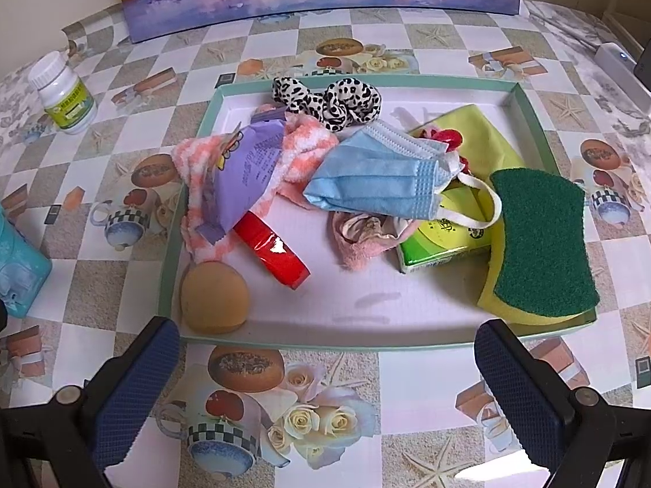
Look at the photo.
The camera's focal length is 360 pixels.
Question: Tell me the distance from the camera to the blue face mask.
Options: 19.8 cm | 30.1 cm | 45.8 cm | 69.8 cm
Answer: 19.8 cm

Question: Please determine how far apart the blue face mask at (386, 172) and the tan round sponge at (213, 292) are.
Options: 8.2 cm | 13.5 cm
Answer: 13.5 cm

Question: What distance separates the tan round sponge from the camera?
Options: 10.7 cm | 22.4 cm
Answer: 22.4 cm

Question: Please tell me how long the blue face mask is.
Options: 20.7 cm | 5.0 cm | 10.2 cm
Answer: 10.2 cm

